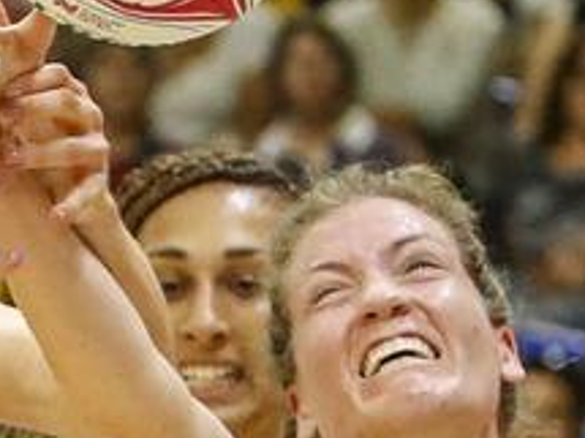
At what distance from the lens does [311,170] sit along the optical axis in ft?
30.9

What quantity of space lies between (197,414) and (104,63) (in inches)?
389

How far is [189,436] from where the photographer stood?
6287 millimetres

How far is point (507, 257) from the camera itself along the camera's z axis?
1533 cm

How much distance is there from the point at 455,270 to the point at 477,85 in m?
8.97

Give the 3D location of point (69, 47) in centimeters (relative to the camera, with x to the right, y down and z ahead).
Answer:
(-62, -48, 1637)

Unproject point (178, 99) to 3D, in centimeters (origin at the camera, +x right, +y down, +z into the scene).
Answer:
(-33, -34, 1667)

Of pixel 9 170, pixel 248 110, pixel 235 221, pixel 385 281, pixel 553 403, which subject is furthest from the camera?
pixel 248 110

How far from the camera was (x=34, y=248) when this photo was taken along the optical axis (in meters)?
6.15

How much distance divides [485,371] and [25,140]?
4.18ft

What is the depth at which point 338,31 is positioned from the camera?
54.0 feet

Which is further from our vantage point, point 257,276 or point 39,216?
point 257,276

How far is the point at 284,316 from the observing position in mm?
7406

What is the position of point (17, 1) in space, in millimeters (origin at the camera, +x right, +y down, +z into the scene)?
(-766, -607, 16285)

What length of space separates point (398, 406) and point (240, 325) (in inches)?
54.4

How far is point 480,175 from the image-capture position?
15.9 metres

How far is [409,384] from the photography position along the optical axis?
7.03 meters

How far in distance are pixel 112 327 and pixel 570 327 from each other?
29.4 feet

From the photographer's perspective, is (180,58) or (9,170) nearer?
(9,170)

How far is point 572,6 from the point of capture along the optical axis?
1637cm

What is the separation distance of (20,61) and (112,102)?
33.2 feet

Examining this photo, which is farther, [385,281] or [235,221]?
[235,221]

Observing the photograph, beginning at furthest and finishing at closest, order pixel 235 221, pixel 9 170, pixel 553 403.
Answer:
pixel 553 403 → pixel 235 221 → pixel 9 170
